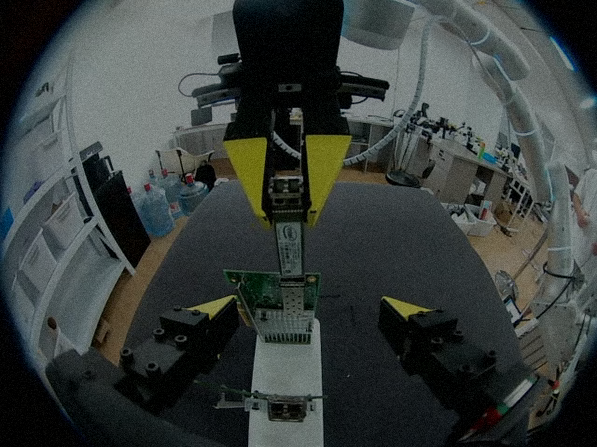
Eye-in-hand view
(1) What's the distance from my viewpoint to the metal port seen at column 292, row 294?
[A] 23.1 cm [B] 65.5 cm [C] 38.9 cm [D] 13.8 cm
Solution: D
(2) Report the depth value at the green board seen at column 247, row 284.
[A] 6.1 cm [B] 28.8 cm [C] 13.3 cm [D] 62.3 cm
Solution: C
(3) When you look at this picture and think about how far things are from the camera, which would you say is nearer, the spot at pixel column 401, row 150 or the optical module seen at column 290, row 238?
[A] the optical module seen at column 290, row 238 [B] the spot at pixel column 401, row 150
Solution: A
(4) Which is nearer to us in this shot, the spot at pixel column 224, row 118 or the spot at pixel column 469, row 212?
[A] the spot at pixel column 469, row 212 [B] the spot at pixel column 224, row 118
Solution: A
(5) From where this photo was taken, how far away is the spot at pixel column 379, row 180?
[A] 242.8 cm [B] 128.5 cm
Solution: A
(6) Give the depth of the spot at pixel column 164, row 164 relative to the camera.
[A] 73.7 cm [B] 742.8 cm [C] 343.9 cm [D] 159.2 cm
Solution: D
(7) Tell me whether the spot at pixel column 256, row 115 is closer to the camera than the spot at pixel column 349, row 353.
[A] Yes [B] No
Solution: A
